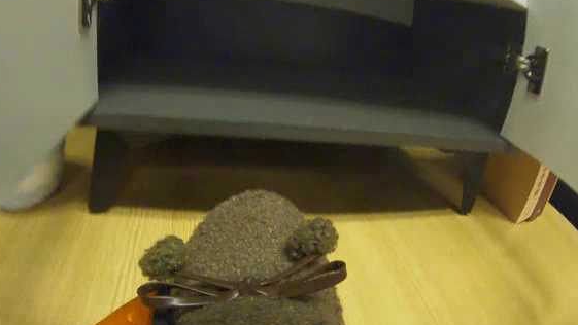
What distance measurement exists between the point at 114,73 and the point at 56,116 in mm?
204

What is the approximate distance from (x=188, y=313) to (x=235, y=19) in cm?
50.4

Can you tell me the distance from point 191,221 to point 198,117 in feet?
0.385

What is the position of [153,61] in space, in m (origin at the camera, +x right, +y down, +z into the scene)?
(-0.185, -0.165, 0.416)

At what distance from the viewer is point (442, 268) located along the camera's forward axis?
33.3 centimetres

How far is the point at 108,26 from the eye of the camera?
30.0 centimetres

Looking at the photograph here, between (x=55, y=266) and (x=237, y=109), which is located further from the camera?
(x=237, y=109)

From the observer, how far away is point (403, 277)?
1.023ft

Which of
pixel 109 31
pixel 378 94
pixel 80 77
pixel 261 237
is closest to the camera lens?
pixel 261 237

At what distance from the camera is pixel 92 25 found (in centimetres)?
20.4

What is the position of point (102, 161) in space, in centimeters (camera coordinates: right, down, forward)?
(-18.1, 0.1, 28.5)

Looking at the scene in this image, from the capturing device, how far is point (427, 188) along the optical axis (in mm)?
479

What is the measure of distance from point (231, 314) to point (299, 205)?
0.914 ft

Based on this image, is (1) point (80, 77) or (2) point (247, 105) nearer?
(1) point (80, 77)

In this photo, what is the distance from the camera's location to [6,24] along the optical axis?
93mm

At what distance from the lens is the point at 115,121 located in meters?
0.259

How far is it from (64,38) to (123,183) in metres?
0.212

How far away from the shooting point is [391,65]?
60.2cm

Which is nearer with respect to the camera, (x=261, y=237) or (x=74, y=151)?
(x=261, y=237)

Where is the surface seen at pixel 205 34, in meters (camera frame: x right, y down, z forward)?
(-0.125, -0.239, 0.490)

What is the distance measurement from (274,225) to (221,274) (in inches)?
1.55

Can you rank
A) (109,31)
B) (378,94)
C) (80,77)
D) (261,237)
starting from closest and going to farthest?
(261,237) < (80,77) < (109,31) < (378,94)

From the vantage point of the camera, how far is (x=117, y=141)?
302mm
